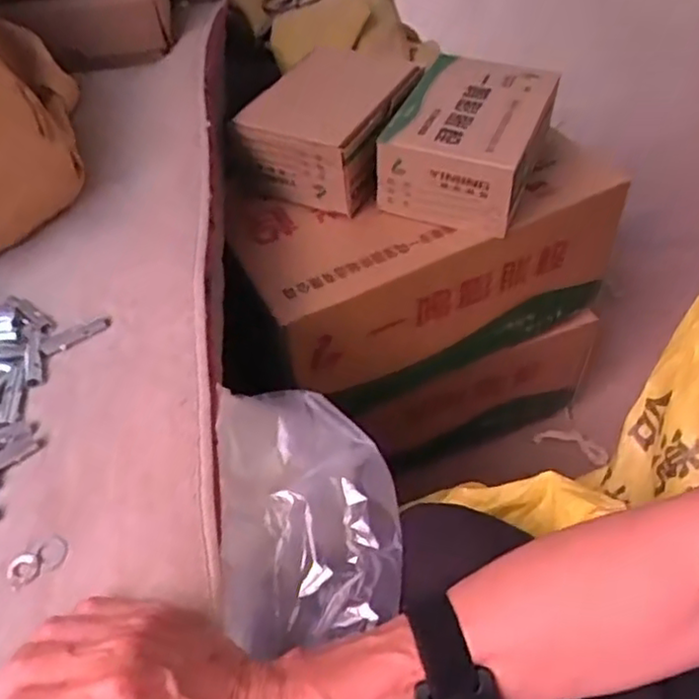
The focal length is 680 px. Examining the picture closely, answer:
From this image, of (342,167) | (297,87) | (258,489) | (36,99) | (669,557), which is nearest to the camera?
(669,557)

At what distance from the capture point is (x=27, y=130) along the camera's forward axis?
0.53 m

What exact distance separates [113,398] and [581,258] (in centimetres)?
50.4

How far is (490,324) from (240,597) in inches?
16.65

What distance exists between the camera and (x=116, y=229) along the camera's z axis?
53.5 centimetres

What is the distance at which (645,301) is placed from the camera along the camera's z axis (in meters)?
1.07

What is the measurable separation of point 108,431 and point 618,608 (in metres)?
0.30

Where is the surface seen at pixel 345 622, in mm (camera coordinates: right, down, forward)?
(-2, 148, 370)

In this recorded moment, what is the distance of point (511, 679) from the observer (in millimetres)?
303

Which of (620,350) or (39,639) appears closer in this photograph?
(39,639)

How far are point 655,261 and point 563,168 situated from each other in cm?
41.8

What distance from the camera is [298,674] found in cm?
31.4

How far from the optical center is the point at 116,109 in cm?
61.8

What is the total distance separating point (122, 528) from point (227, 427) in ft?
0.31

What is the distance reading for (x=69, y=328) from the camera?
18.44 inches

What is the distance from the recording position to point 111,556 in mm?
363

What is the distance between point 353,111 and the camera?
2.397 ft

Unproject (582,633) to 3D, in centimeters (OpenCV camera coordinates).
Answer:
(10.2, 12.4, 29.9)

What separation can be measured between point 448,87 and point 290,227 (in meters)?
0.20

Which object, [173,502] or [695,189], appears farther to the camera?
[695,189]

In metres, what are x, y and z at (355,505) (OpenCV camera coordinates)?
(0.004, 0.096, 0.417)

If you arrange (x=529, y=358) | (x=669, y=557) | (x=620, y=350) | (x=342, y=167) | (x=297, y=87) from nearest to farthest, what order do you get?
(x=669, y=557), (x=342, y=167), (x=297, y=87), (x=529, y=358), (x=620, y=350)

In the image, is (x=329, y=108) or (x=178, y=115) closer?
(x=178, y=115)
